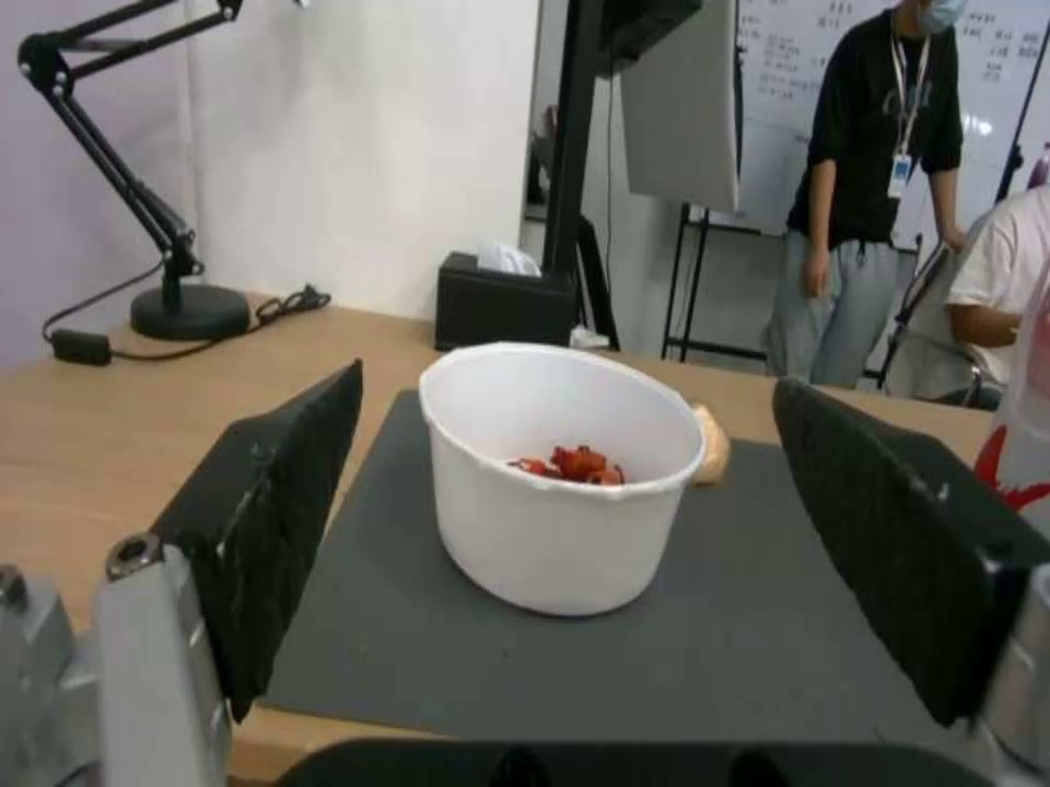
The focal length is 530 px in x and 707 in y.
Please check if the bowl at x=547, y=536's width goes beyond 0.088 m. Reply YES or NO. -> YES
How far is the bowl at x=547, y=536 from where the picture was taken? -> approx. 13.7 in
